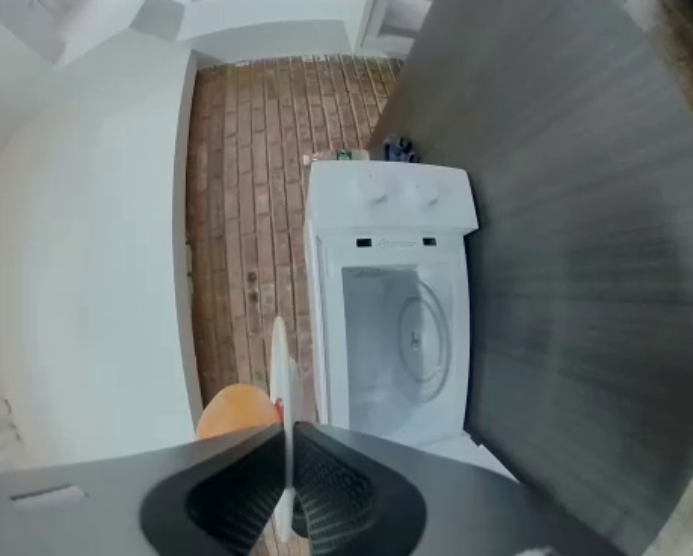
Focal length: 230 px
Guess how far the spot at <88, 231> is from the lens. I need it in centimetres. The camera is 51.4cm from the spot at <88, 231>.
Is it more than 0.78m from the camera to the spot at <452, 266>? no
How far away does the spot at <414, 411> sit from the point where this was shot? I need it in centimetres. 42.8cm, roughly.
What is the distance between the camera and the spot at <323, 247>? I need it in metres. 0.324m from the camera.
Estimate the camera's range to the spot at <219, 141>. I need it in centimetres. The camera is 79.1cm from the spot at <219, 141>.
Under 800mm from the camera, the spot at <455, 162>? yes
